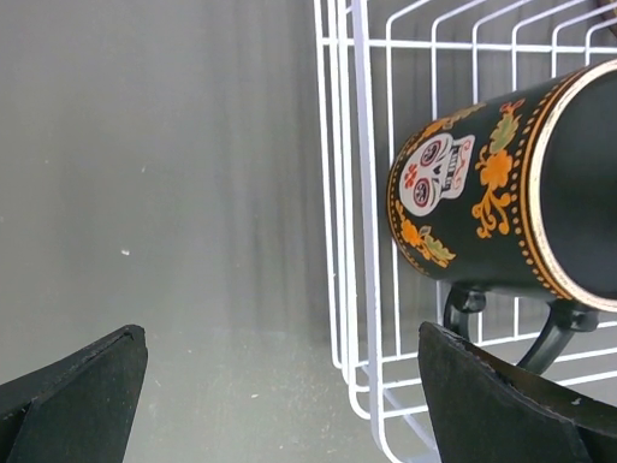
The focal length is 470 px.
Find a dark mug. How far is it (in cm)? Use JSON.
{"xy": [523, 193], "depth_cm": 18.0}
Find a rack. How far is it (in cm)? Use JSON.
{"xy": [405, 54], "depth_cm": 30.1}
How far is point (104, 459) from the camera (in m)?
0.116
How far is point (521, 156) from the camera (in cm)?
18.2
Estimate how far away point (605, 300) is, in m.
0.188
